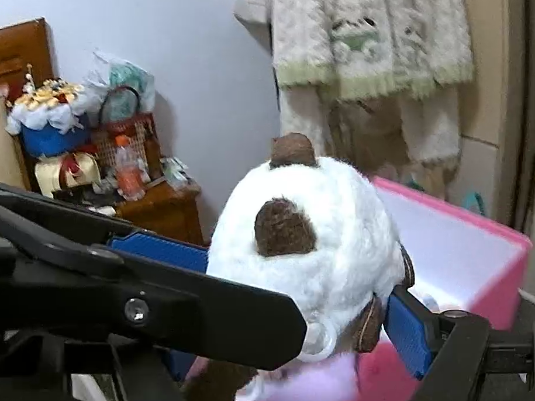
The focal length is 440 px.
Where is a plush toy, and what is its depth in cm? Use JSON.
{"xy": [303, 228], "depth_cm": 12.3}
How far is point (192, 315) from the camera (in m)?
0.09
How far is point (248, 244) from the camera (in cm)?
12.7
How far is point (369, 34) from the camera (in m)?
0.96
